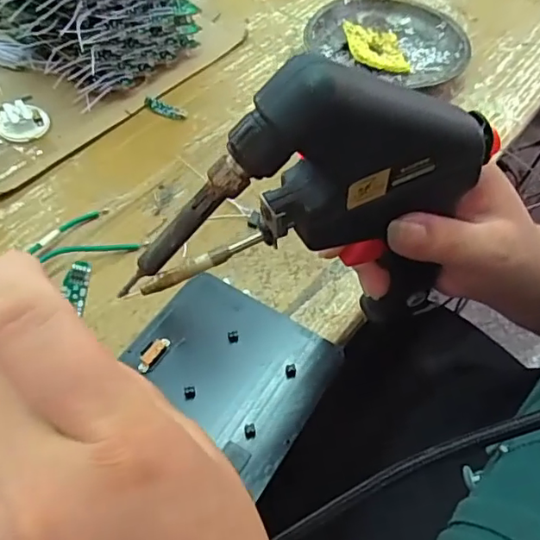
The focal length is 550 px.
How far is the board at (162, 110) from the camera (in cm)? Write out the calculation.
Endpoints: (145, 100), (184, 120)
True span: about 3.8 cm
Apparent span = sqrt((184 - 145)^2 + (120 - 100)^2) = 44 px
Distance from the camera = focal length * true span / apparent span = 550 * 3.8 / 44 = 47.5 cm
